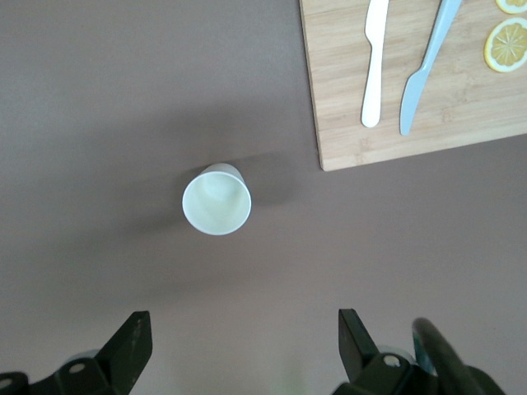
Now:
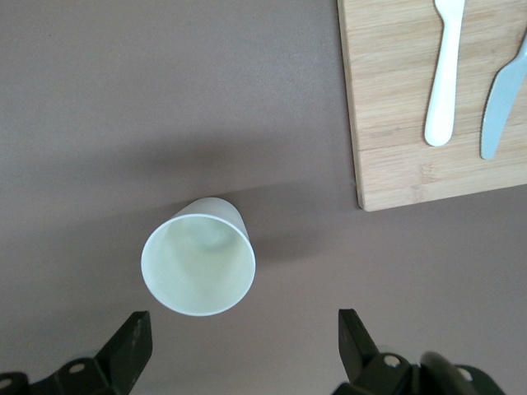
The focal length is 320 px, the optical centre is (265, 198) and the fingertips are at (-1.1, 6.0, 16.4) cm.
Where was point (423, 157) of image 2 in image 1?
[362, 134]
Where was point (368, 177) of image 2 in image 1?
[325, 148]
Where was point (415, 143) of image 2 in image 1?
[356, 125]
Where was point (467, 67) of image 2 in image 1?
[388, 74]
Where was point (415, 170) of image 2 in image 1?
[357, 143]
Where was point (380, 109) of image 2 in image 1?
[332, 103]
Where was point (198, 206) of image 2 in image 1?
[214, 168]
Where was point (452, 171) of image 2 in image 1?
[381, 143]
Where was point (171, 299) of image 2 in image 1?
[200, 225]
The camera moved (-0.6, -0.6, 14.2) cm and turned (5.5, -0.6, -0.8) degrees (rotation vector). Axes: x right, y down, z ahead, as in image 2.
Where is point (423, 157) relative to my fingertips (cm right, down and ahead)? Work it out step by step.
Same point in image 1: (362, 134)
Lens distortion: small
With the camera's turn undone = (362, 134) rotated by (-5.5, 0.6, 0.8) degrees = (365, 167)
Parallax in x = 365 − 423 = -58 px
Pixels from centre = 365 − 265 = 100 px
Depth = (focal length × move right − pixels from centre × move ahead) ÷ parallax = (320 × (-0.6) − 100 × 14.2) ÷ (-58) = (-192 − 1420) ÷ (-58) = -1612 ÷ (-58) = 27.8 cm
Right of the camera ≈ 13.9 cm
Down from the camera ≈ -3.6 cm
Offset = (right, down, depth) − fingertips = (13.9, -3.6, 27.8) − (-1.1, 6.0, 16.4) = (15.0, -9.6, 11.4) cm
Between the fingers? no
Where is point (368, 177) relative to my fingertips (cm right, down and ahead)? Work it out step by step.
Same point in image 1: (325, 148)
Lens distortion: small
With the camera's turn undone = (325, 148) rotated by (-5.5, 0.6, 0.8) degrees = (328, 180)
Parallax in x = 328 − 368 = -40 px
Pixels from centre = 328 − 265 = 63 px
Depth = (focal length × move right − pixels from centre × move ahead) ÷ parallax = (320 × (-0.6) − 63 × 14.2) ÷ (-40) = (-192 − 894.6) ÷ (-40) = -1086.6 ÷ (-40) = 27.2 cm
Right of the camera = (x − centre x) × depth ÷ focal length = (368 − 265) × 27.2 ÷ 320 = 8.8 cm
Down from the camera = (y − centre y) × depth ÷ focal length = (177 − 198) × 27.2 ÷ 320 = -1.8 cm
Offset = (right, down, depth) − fingertips = (8.8, -1.8, 27.2) − (-1.1, 6.0, 16.4) = (9.9, -7.8, 10.8) cm
Between the fingers? no
